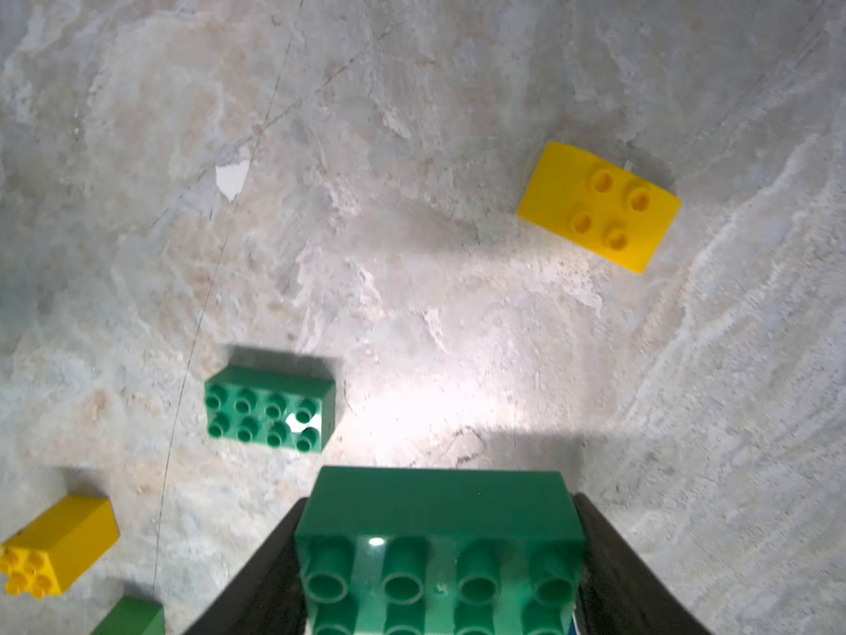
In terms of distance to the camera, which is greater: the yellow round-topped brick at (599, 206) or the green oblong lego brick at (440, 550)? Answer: the yellow round-topped brick
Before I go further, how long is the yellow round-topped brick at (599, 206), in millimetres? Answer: 60 mm
